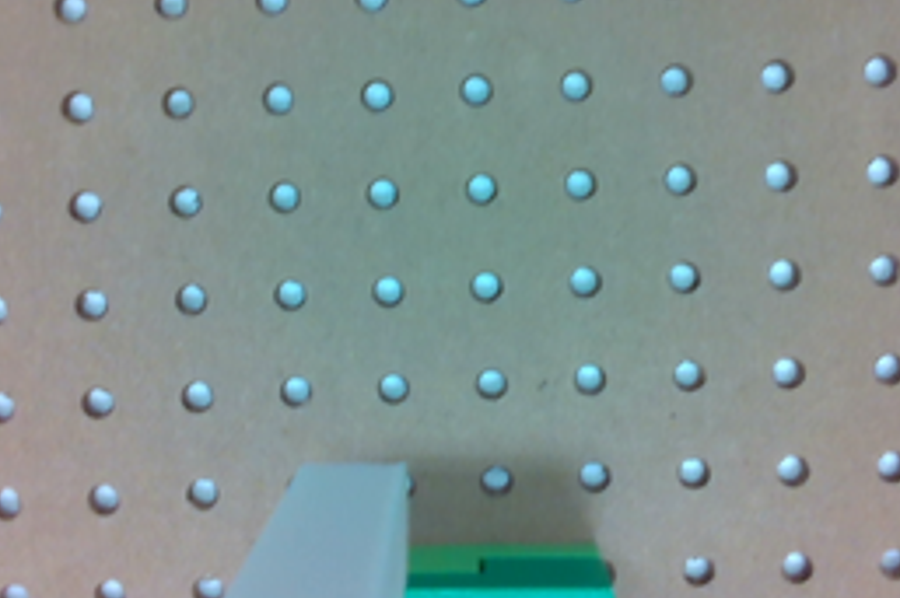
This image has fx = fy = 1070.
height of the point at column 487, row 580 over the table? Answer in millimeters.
Approximately 24 mm.

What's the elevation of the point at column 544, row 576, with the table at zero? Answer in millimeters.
Approximately 22 mm.

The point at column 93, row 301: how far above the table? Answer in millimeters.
Approximately 0 mm.

